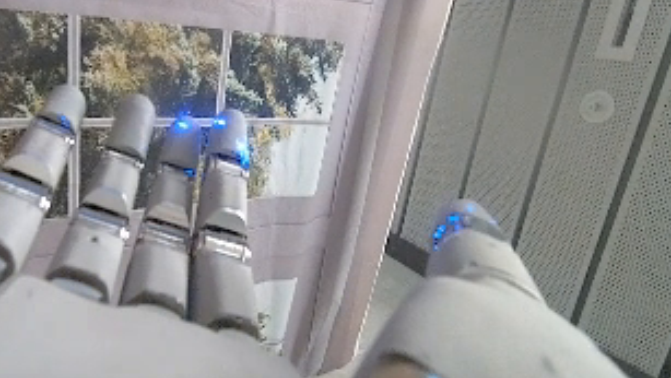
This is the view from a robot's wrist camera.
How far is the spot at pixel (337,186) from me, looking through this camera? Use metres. 0.839 metres
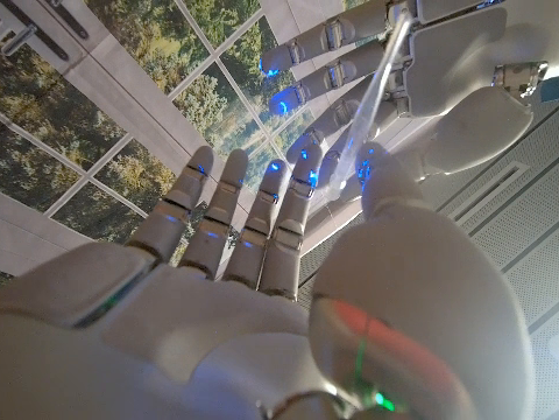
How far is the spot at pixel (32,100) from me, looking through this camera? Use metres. 0.419 metres
